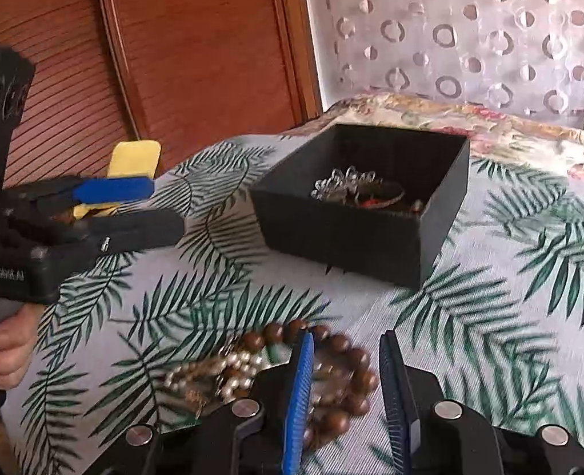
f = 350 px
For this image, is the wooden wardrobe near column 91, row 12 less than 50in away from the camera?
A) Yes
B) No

A

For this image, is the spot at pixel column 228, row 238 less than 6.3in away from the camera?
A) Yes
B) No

B

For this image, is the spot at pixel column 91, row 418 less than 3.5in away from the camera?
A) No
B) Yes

A

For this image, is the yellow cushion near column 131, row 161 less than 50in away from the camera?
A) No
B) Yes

B

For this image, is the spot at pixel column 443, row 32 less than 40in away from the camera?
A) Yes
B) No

B

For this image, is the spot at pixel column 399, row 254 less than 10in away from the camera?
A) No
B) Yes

B

